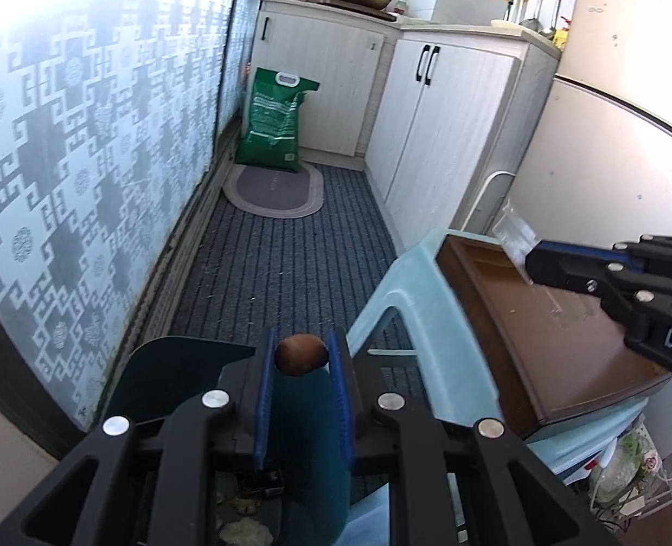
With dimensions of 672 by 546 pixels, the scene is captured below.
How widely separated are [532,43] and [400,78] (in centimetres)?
73.4

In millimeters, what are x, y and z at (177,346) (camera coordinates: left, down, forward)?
(165, 80, 318)

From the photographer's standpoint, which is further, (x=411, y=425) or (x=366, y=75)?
(x=366, y=75)

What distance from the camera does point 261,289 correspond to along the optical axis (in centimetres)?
80.3

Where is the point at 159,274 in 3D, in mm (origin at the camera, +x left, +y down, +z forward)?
(343, 6, 586)

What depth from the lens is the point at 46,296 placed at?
223 millimetres

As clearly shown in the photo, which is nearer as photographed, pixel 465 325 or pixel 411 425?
pixel 411 425

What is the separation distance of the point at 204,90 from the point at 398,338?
2.525ft

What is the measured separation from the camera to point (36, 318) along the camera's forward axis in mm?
207

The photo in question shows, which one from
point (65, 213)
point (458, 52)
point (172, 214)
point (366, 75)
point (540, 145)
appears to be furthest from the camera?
point (366, 75)

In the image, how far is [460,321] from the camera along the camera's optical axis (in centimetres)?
23.7

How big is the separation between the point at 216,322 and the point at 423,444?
0.686 m

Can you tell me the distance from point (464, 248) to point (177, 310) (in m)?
0.627

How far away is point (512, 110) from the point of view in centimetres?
54.8

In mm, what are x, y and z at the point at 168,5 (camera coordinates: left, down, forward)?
(232, -388, 319)

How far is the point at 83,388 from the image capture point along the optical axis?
30.4cm

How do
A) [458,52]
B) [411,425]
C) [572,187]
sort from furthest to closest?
[458,52], [572,187], [411,425]

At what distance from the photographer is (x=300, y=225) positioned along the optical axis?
1061 mm

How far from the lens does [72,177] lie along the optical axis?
240 millimetres

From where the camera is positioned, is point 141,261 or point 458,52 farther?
point 458,52

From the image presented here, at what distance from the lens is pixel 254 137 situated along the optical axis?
1.244 metres

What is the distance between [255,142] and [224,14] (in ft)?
2.098

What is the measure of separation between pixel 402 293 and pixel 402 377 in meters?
0.446
